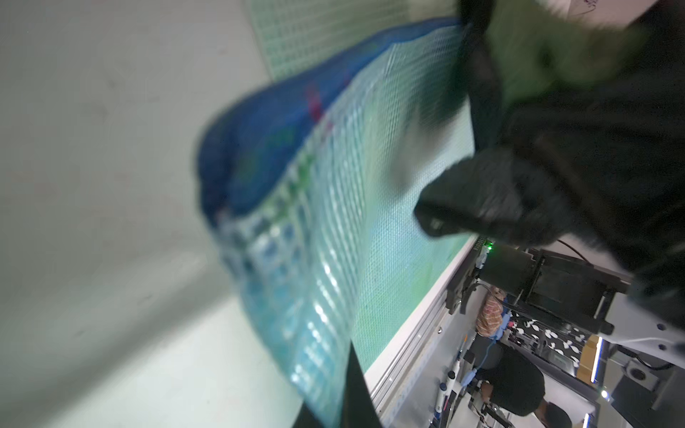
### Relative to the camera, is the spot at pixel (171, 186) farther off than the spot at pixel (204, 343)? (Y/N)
N

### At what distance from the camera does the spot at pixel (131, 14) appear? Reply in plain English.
In camera coordinates, the spot at pixel (131, 14) has a depth of 5.1 centimeters.

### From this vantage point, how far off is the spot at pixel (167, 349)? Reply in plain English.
Measured from the camera, the spot at pixel (167, 349) is 8.4 centimeters away.

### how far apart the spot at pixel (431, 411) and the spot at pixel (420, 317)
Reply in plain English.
In the real scene, the spot at pixel (431, 411) and the spot at pixel (420, 317) are separated by 44.6 centimeters, point to point.

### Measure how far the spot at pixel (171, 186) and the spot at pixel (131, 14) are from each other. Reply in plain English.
The direct distance between the spot at pixel (171, 186) and the spot at pixel (131, 14) works out to 3.7 centimeters.

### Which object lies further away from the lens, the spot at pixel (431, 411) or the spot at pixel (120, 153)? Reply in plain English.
Of the spot at pixel (431, 411) and the spot at pixel (120, 153), the one farther from the camera is the spot at pixel (431, 411).

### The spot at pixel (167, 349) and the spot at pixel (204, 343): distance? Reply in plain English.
The direct distance between the spot at pixel (167, 349) and the spot at pixel (204, 343) works out to 1.2 centimeters.

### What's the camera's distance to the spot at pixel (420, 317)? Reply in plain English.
Relative to the camera, the spot at pixel (420, 317) sits at a depth of 29.1 centimeters.

